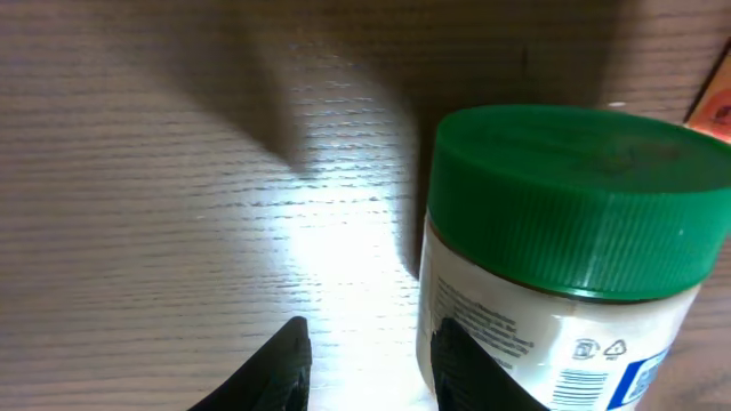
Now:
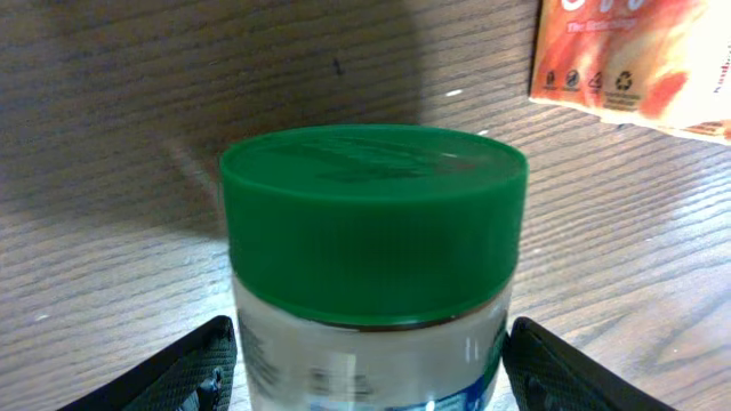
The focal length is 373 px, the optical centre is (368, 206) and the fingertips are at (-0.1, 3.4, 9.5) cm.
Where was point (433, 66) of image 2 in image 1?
[609, 75]
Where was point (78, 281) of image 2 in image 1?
[238, 193]
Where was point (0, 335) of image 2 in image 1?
[165, 223]
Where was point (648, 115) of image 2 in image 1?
out of view
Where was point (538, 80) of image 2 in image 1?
[704, 111]
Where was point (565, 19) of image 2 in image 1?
out of view
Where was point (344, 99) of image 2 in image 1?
[519, 88]
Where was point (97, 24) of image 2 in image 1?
out of view
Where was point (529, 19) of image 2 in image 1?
[715, 50]
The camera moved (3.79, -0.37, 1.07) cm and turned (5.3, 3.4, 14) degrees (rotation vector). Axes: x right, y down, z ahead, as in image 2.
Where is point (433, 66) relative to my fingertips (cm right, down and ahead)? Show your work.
In image 1: (609, 75)
Lens distortion: small
With the camera's turn undone = (609, 75) rotated by (-5.3, -3.4, -14) degrees = (540, 68)
Disparity in x = 540 - 433 = 107 px
Pixels from centre = 540 - 368 = 172 px
Depth = (focal length * move right - pixels from centre * move ahead) / disparity = (373 * 3.79 - 172 * 1.07) / 107 = (1413.67 - 184.04) / 107 = 1229.63 / 107 = 11.5 cm
Right of the camera = (x - centre x) * depth / focal length = (433 - 368) * 11.5 / 373 = 2.0 cm
Down from the camera = (y - centre y) * depth / focal length = (66 - 206) * 11.5 / 373 = -4.3 cm
Offset = (right, down, depth) - fingertips = (2.0, -4.3, 11.5) - (-0.1, 3.4, 9.5) = (2.1, -7.7, 2.0) cm
Between the fingers? no
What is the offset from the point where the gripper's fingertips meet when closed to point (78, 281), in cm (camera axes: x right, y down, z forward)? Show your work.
In image 1: (238, 193)
Lens distortion: small
With the camera's turn undone = (238, 193) rotated by (-5.3, -3.4, -14) degrees = (217, 263)
Disparity in x = 217 - 78 = 139 px
Pixels from centre = 217 - 368 = -151 px
Depth = (focal length * move right - pixels from centre * move ahead) / disparity = (373 * 3.79 - (-151) * 1.07) / 139 = (1413.67 - (-161.57)) / 139 = 1575.24 / 139 = 11.3 cm
Right of the camera = (x - centre x) * depth / focal length = (78 - 368) * 11.3 / 373 = -8.8 cm
Down from the camera = (y - centre y) * depth / focal length = (281 - 206) * 11.3 / 373 = 2.3 cm
Offset = (right, down, depth) - fingertips = (-8.8, 2.3, 11.3) - (-0.1, 3.4, 9.5) = (-8.7, -1.1, 1.8) cm
Between the fingers? no
